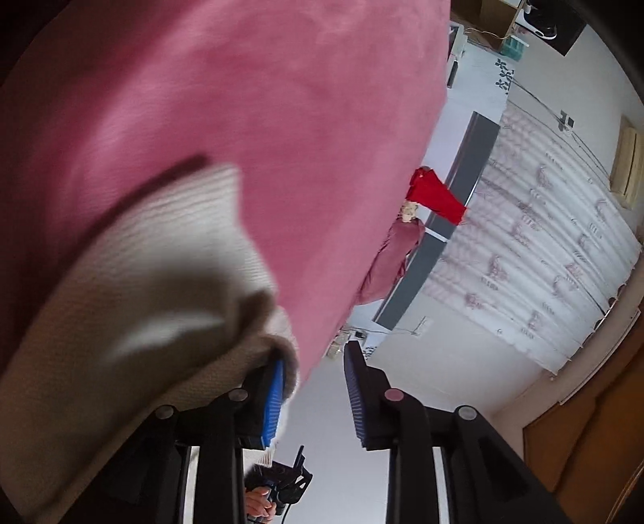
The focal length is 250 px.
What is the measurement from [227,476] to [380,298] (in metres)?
1.935

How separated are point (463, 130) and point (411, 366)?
2.128 meters

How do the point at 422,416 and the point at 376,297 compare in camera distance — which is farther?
the point at 376,297

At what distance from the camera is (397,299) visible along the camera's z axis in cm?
201.5

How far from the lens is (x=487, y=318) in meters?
1.727

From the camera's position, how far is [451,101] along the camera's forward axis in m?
1.170

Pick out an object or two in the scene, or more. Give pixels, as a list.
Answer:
- pink bedspread (261, 100)
- cream knit sweater (133, 290)

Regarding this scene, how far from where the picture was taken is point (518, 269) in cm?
146.6

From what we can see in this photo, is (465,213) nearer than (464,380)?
Yes

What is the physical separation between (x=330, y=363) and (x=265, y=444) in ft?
7.543

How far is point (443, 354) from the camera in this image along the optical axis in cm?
204.2

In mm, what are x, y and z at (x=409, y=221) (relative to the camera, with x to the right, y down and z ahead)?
(620, -393, 1566)

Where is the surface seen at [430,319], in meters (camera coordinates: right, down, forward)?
(0.964, 0.341, 1.950)

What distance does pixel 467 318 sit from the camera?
1.807 meters

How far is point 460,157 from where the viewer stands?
4.399 feet

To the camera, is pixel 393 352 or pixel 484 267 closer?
pixel 484 267

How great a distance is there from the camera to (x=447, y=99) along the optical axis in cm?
117.4

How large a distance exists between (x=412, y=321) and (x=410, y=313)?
76 mm
